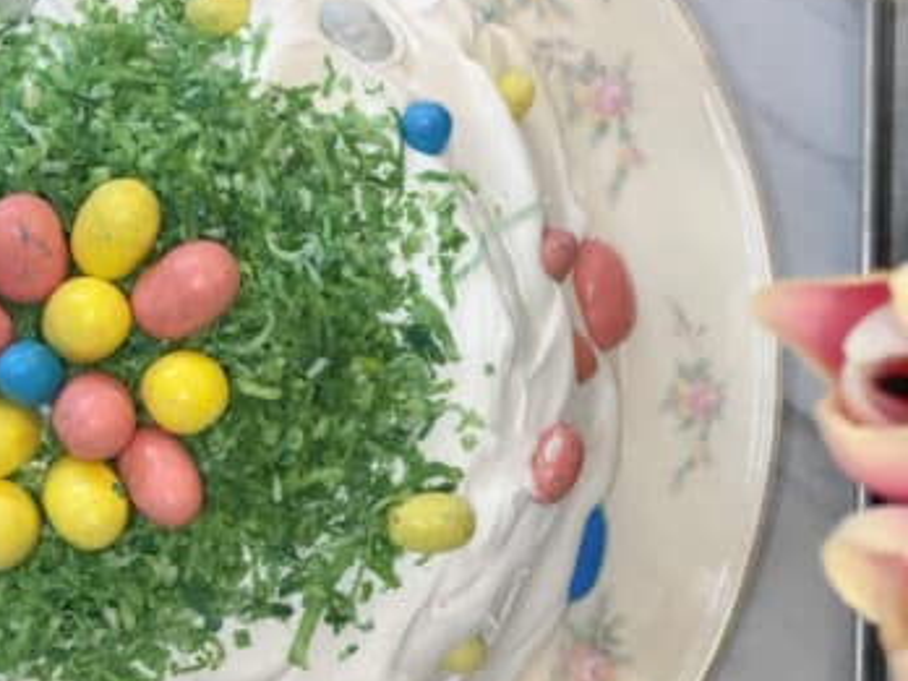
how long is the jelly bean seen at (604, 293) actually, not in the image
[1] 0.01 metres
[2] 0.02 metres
[2] 0.02 metres
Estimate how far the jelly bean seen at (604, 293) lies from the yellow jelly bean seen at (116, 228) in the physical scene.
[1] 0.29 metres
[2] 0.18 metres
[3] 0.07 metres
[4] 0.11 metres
[4] 0.11 metres
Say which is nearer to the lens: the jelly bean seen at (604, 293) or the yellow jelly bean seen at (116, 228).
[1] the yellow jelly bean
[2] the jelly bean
[1] the yellow jelly bean
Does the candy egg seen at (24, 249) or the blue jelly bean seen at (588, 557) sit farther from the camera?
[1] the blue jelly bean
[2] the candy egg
[1] the blue jelly bean
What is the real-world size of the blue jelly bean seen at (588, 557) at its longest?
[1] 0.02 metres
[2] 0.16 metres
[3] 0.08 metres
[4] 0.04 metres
[1] 0.02 metres
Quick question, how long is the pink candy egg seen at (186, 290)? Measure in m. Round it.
0.02 metres
